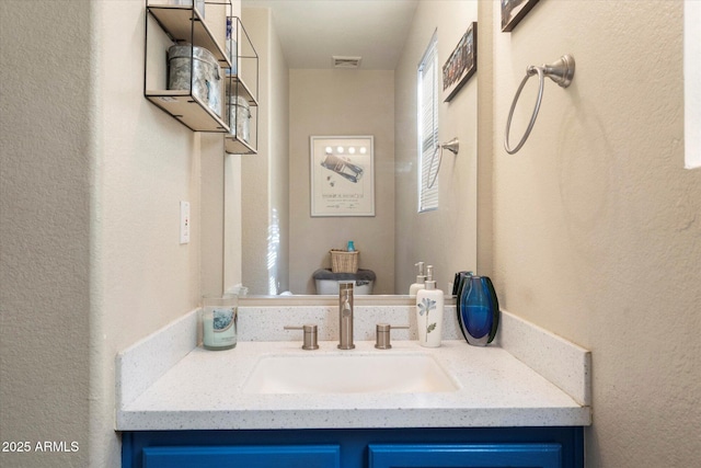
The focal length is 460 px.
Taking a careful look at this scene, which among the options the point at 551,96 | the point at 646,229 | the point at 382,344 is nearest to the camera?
the point at 646,229

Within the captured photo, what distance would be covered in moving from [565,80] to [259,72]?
2.90 ft

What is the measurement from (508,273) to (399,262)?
0.33 m

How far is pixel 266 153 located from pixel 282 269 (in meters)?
0.36

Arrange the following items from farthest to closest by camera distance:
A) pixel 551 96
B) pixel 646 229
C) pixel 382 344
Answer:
pixel 382 344, pixel 551 96, pixel 646 229

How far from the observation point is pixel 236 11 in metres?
1.39

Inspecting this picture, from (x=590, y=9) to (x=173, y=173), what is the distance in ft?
3.17

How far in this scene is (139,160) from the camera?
0.94 meters

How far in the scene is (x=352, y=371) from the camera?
4.00 ft

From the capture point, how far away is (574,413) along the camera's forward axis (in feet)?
2.88

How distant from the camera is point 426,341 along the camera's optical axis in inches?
50.4

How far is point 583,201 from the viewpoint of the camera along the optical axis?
88 cm

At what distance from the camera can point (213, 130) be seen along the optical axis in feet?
4.09

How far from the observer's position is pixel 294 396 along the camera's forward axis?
36.4 inches

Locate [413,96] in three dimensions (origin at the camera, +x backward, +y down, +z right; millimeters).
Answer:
(-1464, -438, 201)

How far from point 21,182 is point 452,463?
0.93 metres

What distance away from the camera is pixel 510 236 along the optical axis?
49.0 inches

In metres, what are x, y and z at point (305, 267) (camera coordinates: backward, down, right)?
(-1.42, 0.11, -0.14)

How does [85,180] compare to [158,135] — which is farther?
[158,135]

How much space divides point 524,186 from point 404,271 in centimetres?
45

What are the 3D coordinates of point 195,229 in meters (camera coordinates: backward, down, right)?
(-1.31, -0.01, -0.44)

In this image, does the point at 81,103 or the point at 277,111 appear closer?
the point at 81,103

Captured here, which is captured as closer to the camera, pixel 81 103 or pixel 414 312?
pixel 81 103
